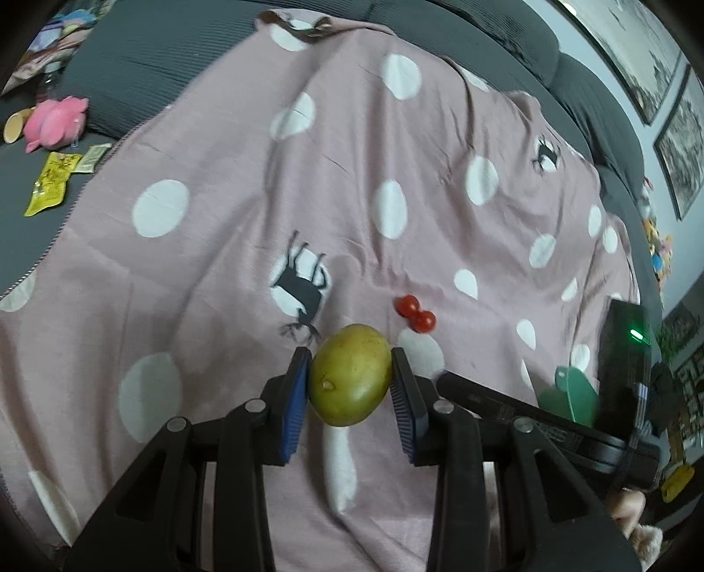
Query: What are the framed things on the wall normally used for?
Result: Decorating a room
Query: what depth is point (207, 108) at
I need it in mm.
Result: Approximately 239 mm.
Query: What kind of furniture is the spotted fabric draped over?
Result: It is draped over a dark grey sofa.
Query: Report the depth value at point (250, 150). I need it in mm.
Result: Approximately 258 mm.
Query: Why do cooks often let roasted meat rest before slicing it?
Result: Resting helps the meat hold on to its juices when it is cut.
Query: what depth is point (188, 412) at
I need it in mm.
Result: Approximately 141 mm.
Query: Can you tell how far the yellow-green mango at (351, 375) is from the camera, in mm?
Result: Approximately 96 mm.
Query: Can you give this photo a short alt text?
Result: A robot gripper holds a yellow-green fruit in front of a pinkish blanket with white spots and dark deer.
